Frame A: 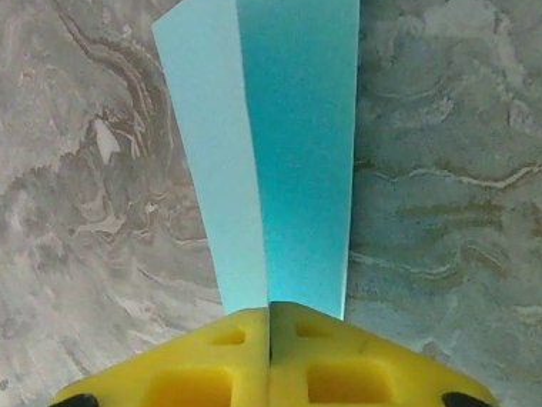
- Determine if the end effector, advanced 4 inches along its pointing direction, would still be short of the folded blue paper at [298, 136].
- No
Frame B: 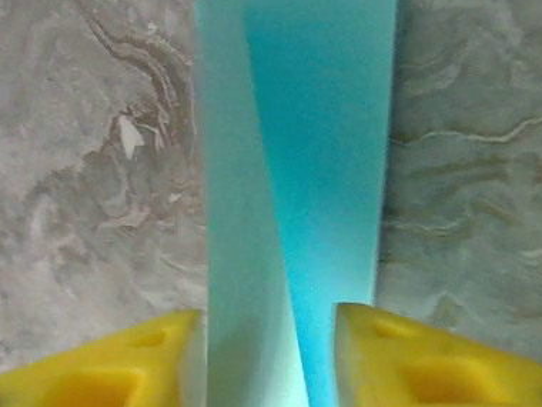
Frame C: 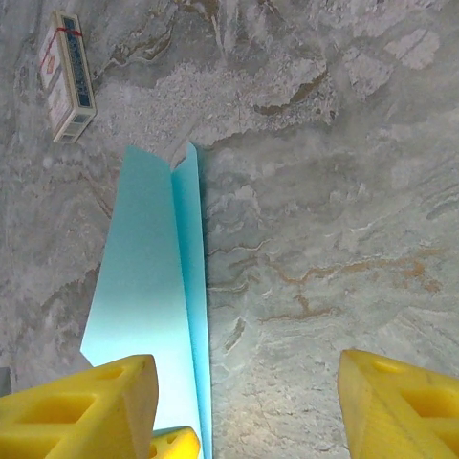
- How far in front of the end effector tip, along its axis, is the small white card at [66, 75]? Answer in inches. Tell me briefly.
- Looks like 9.8 inches.
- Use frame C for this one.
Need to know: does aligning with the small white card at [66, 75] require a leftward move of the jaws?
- Yes
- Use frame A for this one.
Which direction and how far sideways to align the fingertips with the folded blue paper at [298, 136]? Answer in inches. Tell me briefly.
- Roughly 0.3 inches to the right.
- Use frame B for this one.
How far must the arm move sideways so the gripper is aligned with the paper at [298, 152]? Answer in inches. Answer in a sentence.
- It comes to 0.3 inches to the right.
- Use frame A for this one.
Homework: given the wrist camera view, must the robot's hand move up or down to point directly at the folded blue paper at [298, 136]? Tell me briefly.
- Should be up.
